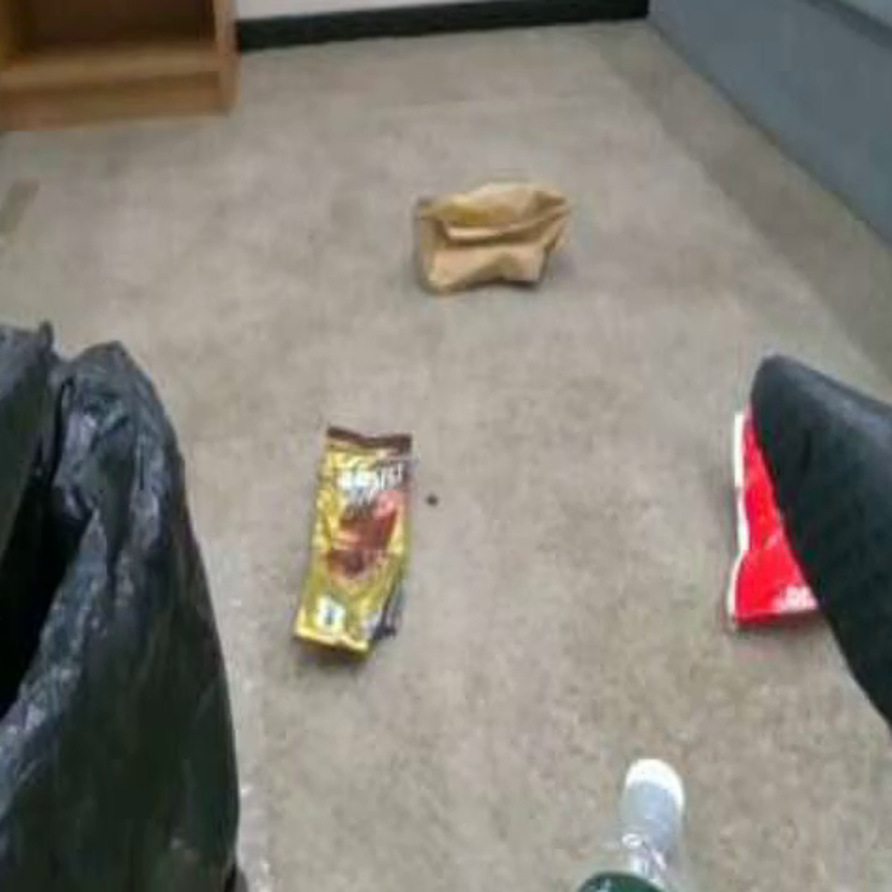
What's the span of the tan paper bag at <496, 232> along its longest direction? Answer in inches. It's about 6.7 inches long.
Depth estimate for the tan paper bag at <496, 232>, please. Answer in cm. I'd estimate 104.4 centimeters.
